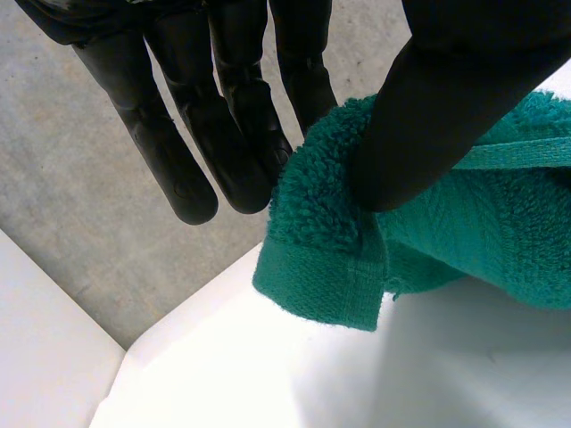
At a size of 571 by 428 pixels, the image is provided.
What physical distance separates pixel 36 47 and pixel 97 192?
0.250m

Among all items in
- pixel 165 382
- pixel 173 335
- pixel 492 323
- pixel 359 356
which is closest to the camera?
pixel 492 323

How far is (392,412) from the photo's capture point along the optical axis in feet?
0.700

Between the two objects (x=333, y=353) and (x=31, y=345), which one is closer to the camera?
(x=333, y=353)

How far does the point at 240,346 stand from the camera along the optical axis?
0.397 m

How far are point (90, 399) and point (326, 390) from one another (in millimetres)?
423

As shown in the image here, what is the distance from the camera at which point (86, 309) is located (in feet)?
2.139

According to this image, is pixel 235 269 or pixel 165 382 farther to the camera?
pixel 235 269

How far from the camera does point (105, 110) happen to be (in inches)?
23.85

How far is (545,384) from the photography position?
0.173 metres

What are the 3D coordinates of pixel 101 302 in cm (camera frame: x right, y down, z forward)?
(-35.1, 16.3, 65.9)

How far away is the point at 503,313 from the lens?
0.715ft

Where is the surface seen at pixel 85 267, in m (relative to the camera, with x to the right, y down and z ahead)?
(-0.371, 0.093, 0.642)

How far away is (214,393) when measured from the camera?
35.1cm

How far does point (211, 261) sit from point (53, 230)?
0.934 feet

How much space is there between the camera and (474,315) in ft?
0.758

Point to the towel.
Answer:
(322, 259)

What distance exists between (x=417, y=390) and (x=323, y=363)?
0.297ft
